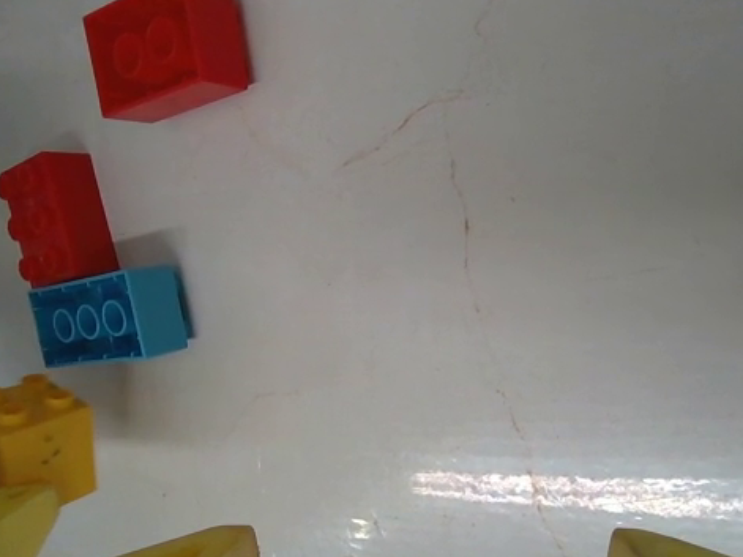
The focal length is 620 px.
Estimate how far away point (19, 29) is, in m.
0.249
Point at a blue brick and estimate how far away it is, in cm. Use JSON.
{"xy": [123, 313], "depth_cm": 21.5}
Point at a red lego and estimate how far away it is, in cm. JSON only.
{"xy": [169, 52], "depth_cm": 18.3}
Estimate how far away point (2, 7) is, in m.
0.251
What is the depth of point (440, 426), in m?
0.188
